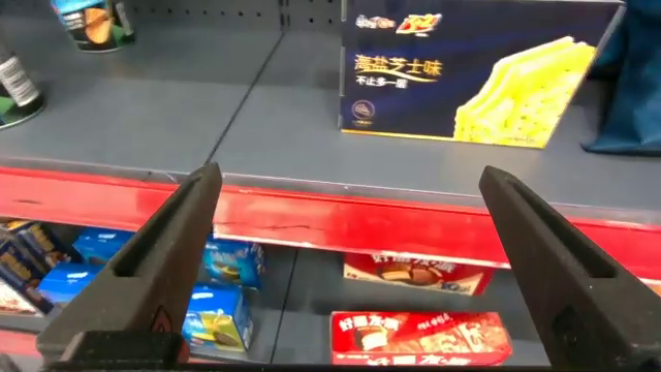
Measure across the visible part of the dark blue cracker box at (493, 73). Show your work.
Real size ≈ 16.0 cm
Endpoints: (342, 73), (585, 73)
Apparent size = 585 - 342 = 243 px
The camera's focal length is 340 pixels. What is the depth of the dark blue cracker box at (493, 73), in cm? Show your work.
Depth = focal length · real size / apparent size = 340 · 16.0 / 243 = 22.4 cm
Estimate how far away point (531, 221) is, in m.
0.094
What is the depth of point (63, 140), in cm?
28.1
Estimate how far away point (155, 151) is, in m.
0.268
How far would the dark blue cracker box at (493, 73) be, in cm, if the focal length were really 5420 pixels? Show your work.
Depth = focal length · real size / apparent size = 5420 · 16.0 / 243 = 356.9 cm
